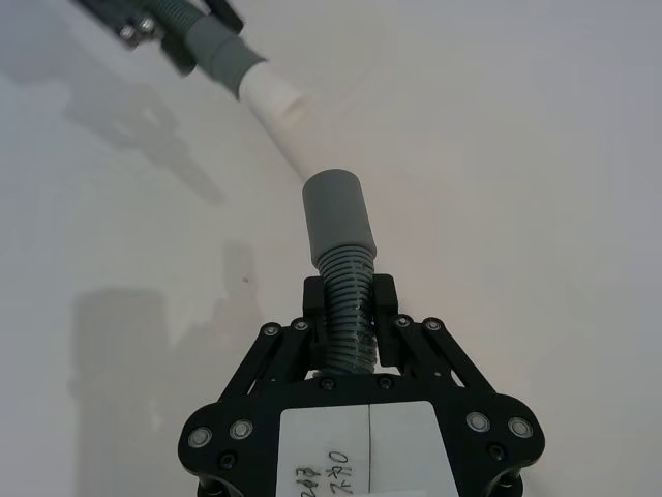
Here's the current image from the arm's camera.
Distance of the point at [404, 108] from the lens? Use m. about 0.386 meters
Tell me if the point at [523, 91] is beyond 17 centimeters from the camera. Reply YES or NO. YES
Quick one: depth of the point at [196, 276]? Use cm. about 28.7 centimeters
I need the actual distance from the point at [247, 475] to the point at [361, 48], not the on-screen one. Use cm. about 39.9 centimeters
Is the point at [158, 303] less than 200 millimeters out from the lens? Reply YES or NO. NO
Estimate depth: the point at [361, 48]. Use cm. about 40.0 centimeters
